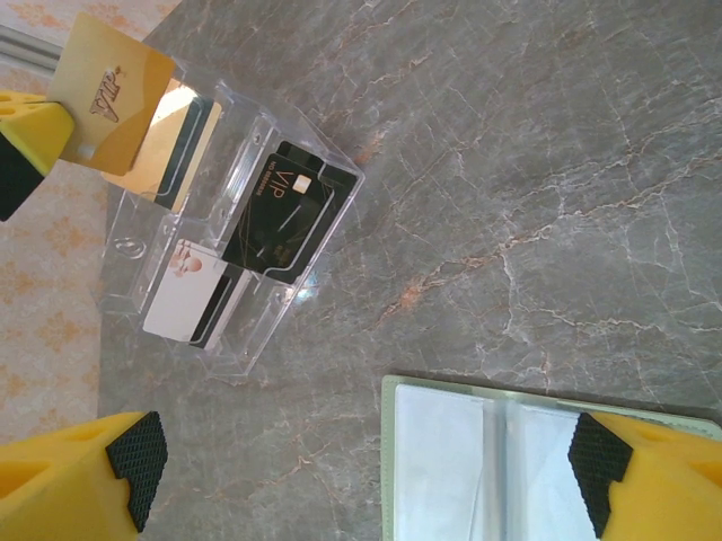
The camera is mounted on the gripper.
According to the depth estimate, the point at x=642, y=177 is 0.18 m from the camera.
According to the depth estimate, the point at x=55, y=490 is 0.06 m from the camera.
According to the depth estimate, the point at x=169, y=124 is 0.28 m from the camera.
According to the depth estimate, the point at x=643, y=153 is 0.18 m from the camera.
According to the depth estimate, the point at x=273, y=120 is 0.28 m from the camera.
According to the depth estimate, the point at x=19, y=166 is 0.23 m from the camera.
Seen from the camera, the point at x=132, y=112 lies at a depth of 0.27 m.
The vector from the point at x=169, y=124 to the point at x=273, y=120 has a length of 0.07 m.
